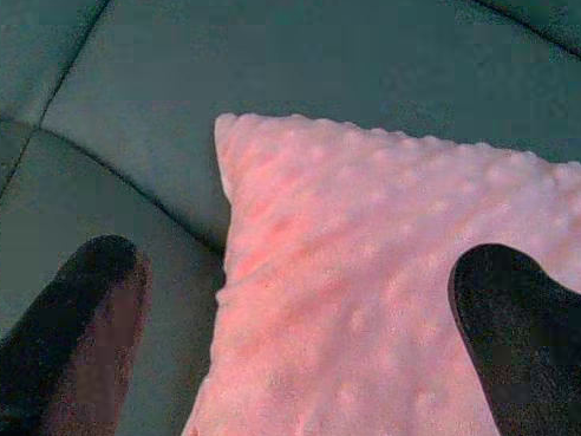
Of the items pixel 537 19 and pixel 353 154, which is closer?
pixel 353 154

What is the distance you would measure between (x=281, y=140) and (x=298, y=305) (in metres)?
0.08

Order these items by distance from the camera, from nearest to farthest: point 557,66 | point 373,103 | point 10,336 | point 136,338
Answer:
point 10,336 < point 136,338 < point 373,103 < point 557,66

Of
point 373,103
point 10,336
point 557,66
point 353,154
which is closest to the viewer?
point 10,336

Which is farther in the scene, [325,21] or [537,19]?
[537,19]

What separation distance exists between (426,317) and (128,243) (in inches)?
4.53

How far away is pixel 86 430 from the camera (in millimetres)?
66

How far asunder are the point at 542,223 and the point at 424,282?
2.49 inches

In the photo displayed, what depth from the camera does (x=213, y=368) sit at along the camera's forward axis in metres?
0.17

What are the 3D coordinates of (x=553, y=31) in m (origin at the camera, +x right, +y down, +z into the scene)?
(0.198, -0.140, 0.369)

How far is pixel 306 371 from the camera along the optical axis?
0.16 meters

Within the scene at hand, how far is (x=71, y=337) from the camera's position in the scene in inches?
2.56

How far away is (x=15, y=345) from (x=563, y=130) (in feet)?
1.09

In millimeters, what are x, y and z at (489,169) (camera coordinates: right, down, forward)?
(87, -21, 213)

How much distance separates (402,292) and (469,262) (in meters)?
0.08

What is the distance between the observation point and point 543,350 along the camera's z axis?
72mm

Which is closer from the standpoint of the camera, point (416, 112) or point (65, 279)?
point (65, 279)

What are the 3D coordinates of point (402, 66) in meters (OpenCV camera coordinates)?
(0.066, -0.090, 0.289)

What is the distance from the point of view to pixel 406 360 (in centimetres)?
16.1

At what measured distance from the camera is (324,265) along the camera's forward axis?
0.18m

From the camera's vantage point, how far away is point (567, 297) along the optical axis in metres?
0.08

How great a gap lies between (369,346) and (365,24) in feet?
0.69

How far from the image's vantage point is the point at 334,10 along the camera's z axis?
0.29 meters
